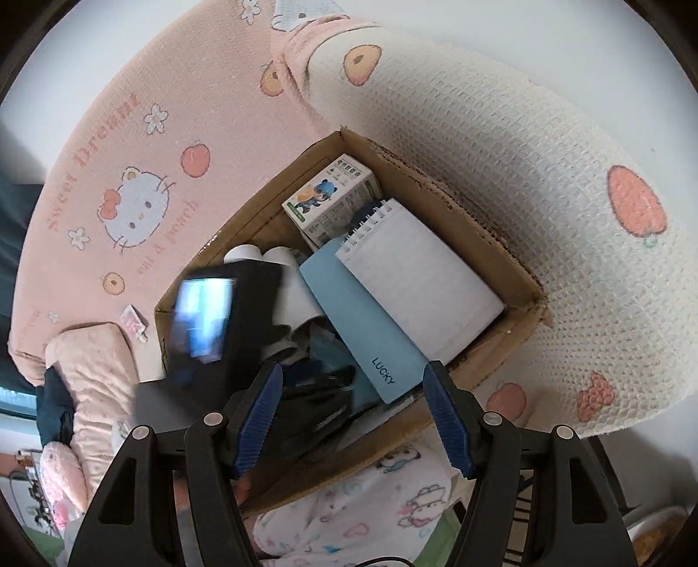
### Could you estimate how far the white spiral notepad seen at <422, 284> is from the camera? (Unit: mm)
Maybe 195 mm.

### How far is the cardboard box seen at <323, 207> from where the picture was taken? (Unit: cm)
Roughly 22.7 cm from the viewpoint.

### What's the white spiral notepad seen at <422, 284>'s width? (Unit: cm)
Looks like 6.8 cm.

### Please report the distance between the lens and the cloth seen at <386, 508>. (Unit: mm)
199 mm from the camera.

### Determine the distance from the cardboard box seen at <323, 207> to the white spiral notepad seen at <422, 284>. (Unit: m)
Estimated: 0.108 m.

